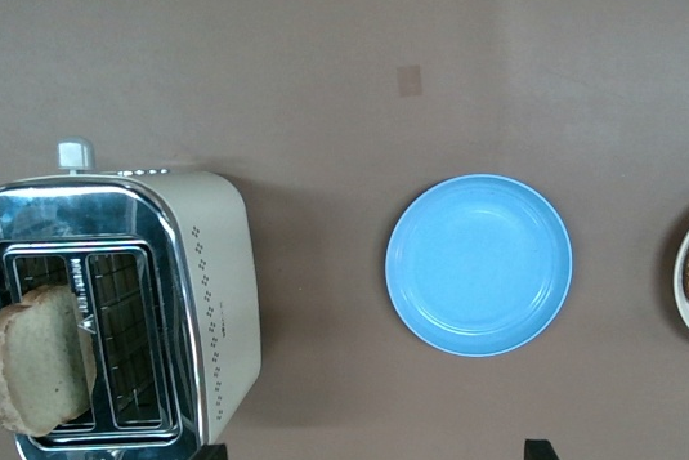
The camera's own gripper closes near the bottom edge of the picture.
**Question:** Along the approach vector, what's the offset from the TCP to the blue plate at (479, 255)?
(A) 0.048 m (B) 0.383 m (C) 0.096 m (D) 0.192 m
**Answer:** B

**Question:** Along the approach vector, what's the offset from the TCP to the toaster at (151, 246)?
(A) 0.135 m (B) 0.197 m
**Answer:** B

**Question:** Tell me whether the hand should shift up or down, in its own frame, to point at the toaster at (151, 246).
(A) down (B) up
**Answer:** B

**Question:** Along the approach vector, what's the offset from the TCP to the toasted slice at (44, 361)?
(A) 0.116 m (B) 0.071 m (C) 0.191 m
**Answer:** C

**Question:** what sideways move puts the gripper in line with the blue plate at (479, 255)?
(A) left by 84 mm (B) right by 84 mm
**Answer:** B

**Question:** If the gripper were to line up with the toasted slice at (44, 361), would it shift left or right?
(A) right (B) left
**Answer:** B

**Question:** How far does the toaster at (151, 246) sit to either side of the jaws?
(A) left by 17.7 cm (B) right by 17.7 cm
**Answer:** A

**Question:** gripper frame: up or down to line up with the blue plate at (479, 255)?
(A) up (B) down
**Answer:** A

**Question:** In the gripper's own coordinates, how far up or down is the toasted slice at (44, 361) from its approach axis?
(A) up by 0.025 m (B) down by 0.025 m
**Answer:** B

